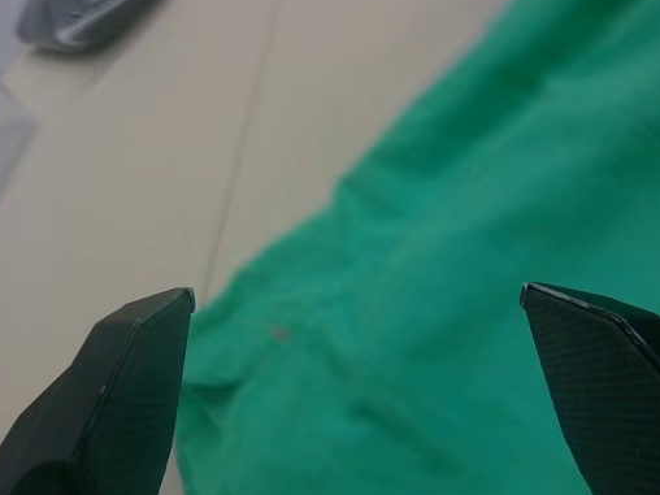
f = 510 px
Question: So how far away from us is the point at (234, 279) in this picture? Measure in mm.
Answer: About 236 mm

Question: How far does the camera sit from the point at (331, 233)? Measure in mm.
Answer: About 232 mm

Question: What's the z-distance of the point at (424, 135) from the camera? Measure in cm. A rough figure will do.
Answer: About 24 cm

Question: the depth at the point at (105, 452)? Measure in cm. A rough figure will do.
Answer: About 6 cm

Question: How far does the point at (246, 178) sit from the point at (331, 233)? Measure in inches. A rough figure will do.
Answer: About 4 in

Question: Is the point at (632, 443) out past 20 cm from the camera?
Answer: No

